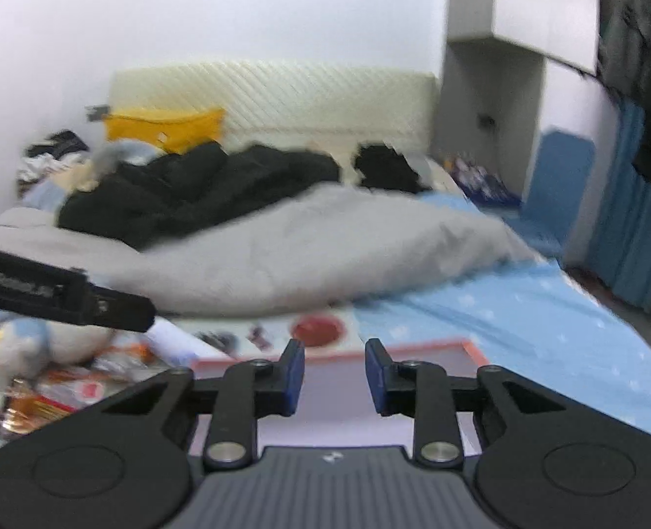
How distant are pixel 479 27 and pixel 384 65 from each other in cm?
58.7

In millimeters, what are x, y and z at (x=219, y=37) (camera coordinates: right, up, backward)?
(-575, 1207, -1619)

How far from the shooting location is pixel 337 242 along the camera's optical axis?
733 millimetres

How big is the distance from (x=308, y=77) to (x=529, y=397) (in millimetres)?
1933

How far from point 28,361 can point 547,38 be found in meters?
2.178

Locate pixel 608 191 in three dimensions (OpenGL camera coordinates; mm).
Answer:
(1774, 451, -1747)

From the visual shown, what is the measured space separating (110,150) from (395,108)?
1.440 metres

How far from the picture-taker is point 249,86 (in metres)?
1.699

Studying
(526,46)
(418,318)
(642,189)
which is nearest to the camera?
(418,318)

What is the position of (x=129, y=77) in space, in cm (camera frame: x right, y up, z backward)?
(-107.3, 101.0, -158.6)

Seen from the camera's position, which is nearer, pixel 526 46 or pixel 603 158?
pixel 526 46

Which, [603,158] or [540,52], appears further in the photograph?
[603,158]

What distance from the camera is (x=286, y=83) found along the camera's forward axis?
5.636 ft

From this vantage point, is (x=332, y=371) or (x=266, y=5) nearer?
(x=332, y=371)

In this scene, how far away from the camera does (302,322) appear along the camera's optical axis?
2.089ft

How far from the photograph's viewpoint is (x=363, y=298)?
0.707m

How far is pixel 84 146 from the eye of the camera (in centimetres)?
166.9

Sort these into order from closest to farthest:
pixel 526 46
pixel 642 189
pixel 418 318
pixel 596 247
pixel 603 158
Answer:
pixel 418 318 → pixel 526 46 → pixel 642 189 → pixel 603 158 → pixel 596 247

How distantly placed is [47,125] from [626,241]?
3.532m

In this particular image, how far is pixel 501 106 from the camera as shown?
5.863 feet

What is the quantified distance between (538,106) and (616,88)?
1.921 ft

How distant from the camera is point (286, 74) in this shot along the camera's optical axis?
1701 mm

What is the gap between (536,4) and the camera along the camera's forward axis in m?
1.208
